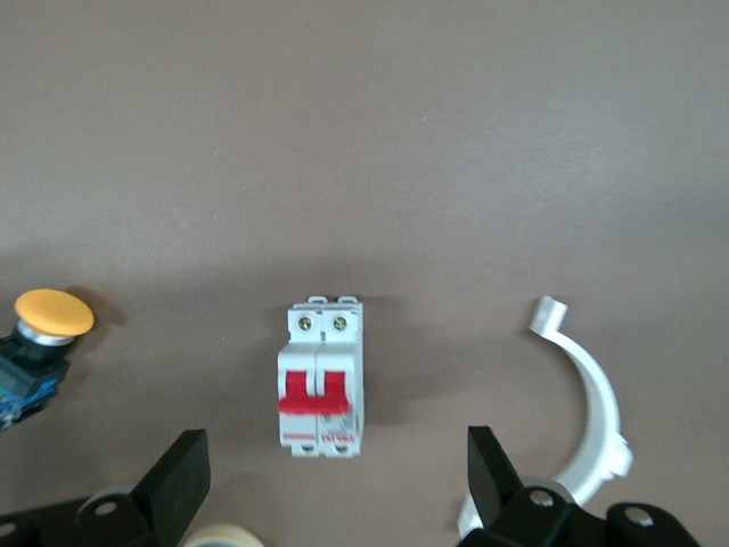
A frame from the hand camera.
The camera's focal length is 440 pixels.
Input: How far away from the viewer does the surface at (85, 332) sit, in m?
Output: 0.271 metres
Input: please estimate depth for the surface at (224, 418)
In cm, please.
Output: 27.2 centimetres
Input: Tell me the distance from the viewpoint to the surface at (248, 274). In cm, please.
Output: 26.2 centimetres
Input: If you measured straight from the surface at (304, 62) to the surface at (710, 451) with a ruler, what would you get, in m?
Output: 0.327 metres
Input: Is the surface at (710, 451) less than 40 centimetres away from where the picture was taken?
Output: yes
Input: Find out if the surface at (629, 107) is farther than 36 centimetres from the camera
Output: no
